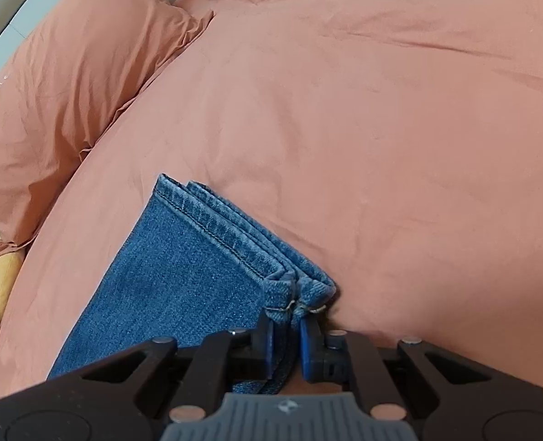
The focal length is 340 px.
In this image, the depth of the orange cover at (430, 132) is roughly 17.5 cm.
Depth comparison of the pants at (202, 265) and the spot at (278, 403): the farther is the pants at (202, 265).
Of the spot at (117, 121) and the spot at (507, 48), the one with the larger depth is the spot at (117, 121).
